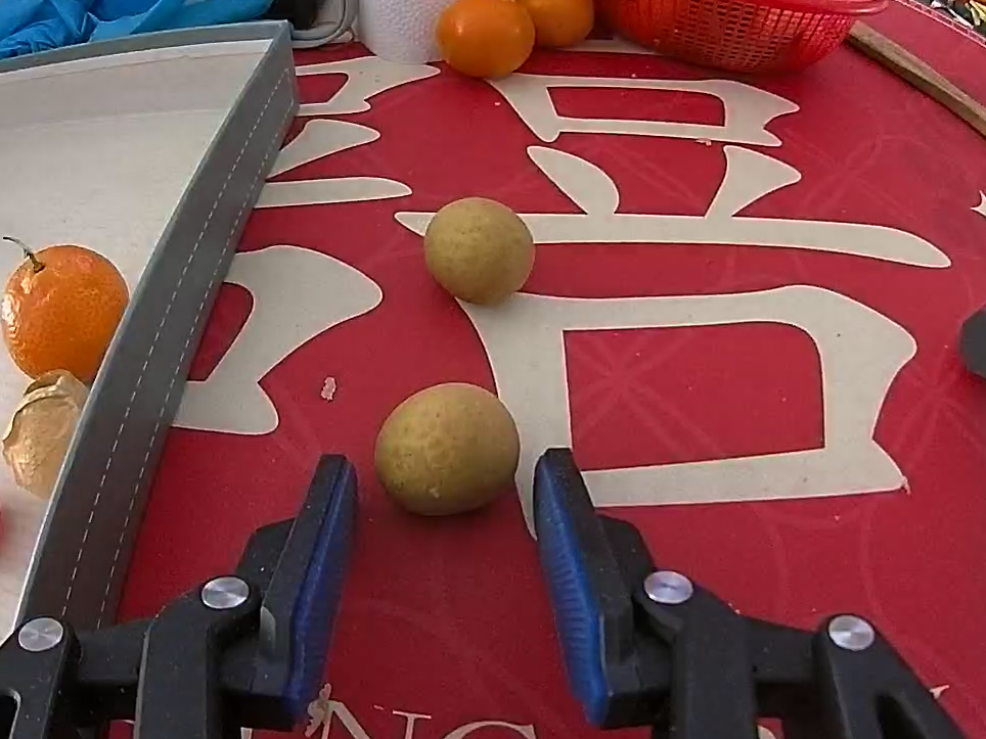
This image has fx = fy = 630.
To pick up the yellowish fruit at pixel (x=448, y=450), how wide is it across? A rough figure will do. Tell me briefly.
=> About 3 cm.
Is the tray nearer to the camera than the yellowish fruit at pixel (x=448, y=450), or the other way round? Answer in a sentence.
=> I'd say the yellowish fruit.
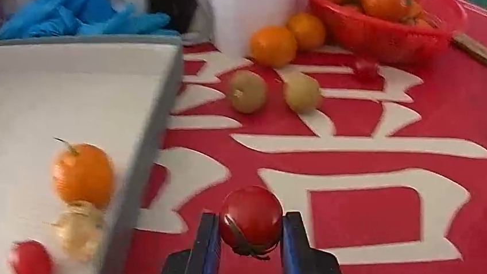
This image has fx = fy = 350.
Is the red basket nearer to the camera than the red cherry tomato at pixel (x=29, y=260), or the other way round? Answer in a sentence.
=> I'd say the red cherry tomato.
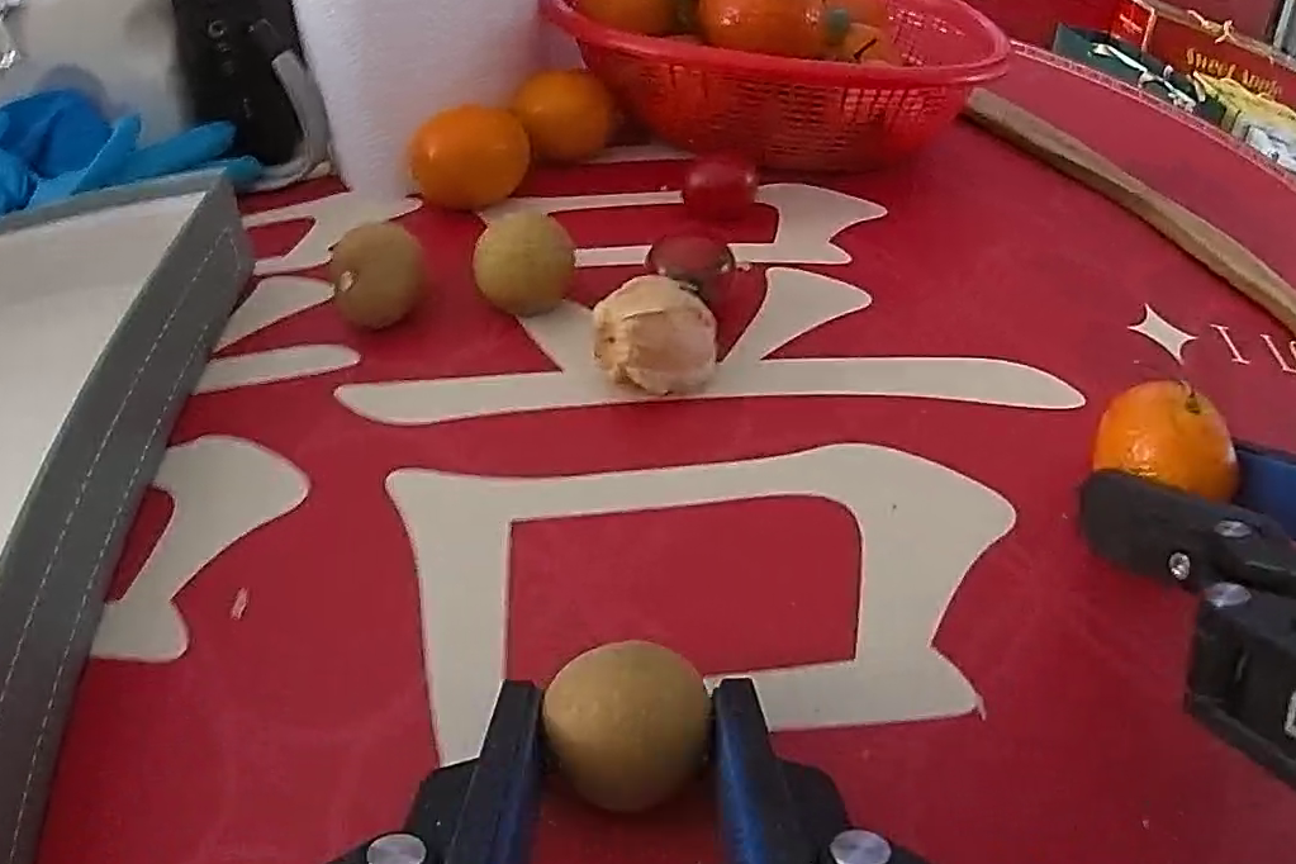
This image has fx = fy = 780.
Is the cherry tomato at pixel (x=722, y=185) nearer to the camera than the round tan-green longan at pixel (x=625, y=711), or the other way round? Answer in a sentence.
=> I'd say the round tan-green longan.
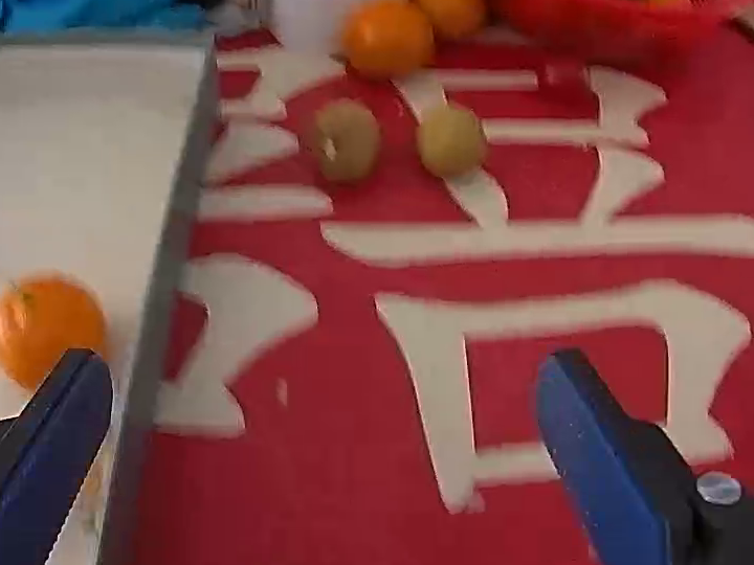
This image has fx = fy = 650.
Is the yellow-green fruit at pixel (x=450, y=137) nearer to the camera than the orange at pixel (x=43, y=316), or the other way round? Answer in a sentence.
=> I'd say the orange.
